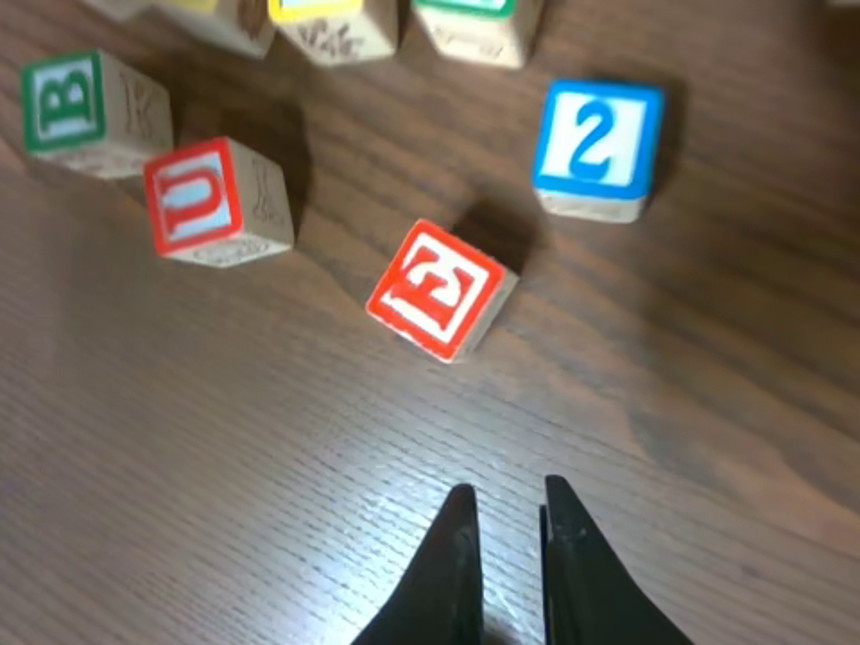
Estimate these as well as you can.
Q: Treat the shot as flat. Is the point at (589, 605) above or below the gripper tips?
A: below
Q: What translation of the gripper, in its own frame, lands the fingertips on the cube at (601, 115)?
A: 1.1 in to the right, then 2.2 in up, then 3.5 in forward
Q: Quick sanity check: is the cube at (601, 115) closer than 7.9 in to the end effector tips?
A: yes
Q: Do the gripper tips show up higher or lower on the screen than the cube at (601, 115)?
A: lower
